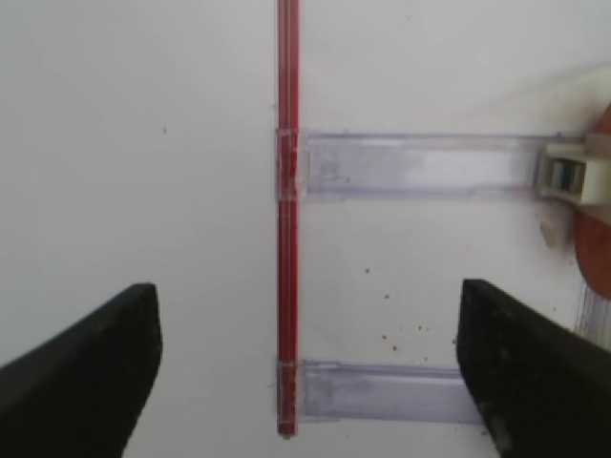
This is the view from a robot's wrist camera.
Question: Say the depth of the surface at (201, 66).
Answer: 239 mm from the camera.

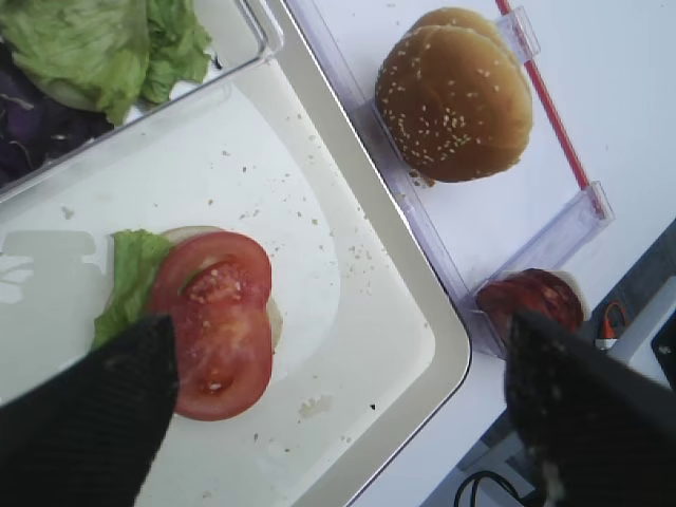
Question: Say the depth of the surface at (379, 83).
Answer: 292 mm from the camera.

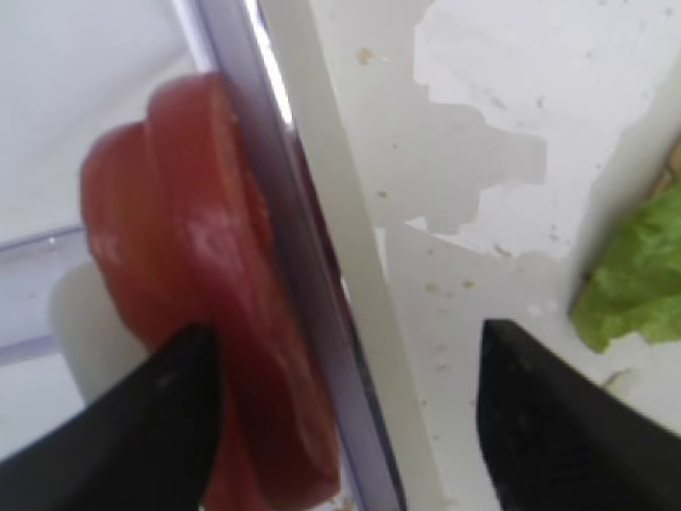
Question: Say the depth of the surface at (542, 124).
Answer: 156 mm from the camera.

